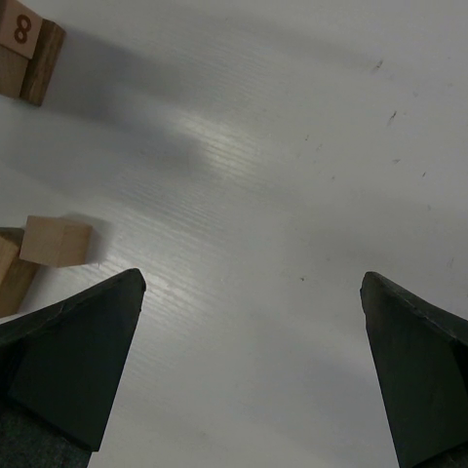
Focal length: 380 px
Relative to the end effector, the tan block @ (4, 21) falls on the left.
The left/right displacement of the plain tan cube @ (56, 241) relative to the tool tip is 13.2 cm to the left.
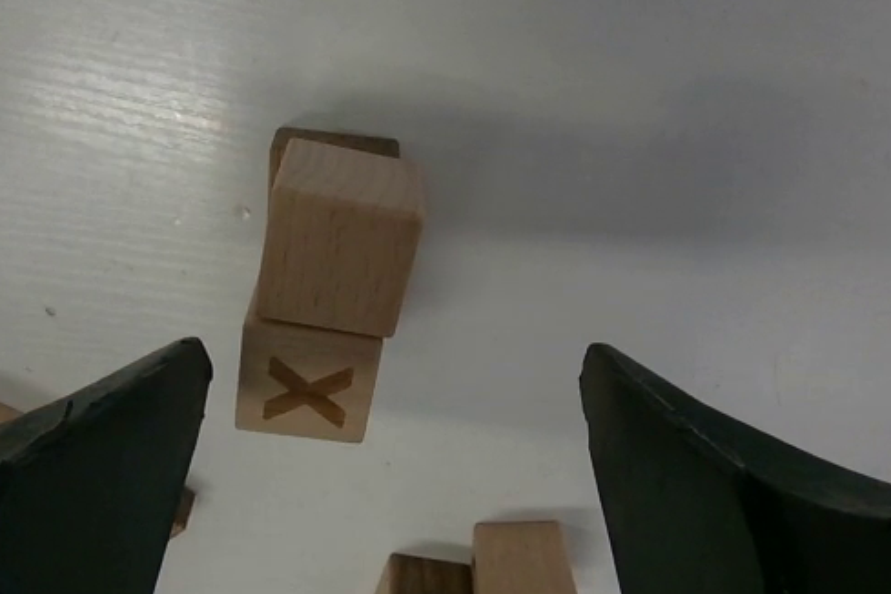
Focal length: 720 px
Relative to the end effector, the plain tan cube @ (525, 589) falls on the right.
